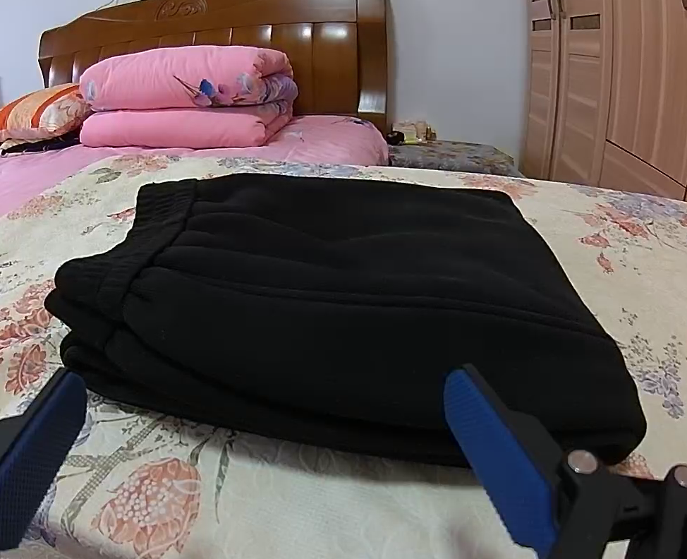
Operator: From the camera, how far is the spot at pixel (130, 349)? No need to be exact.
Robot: 19 centimeters
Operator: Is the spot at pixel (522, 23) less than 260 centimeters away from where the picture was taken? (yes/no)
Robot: Yes
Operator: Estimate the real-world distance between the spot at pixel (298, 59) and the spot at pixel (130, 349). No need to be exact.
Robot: 169 centimeters
